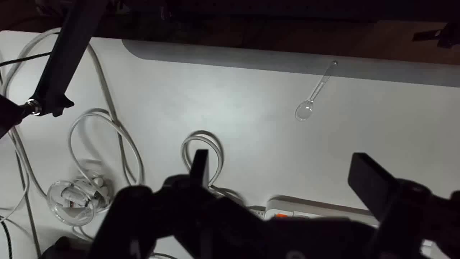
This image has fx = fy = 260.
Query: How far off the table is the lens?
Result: The camera is 495 mm above the table.
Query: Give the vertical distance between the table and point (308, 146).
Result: Measured up from the table, point (308, 146) is at 0 mm.
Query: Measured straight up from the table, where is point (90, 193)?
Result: Measured up from the table, point (90, 193) is at 49 mm.
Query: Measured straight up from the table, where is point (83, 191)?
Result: Relative to the table, the height of point (83, 191) is 54 mm.
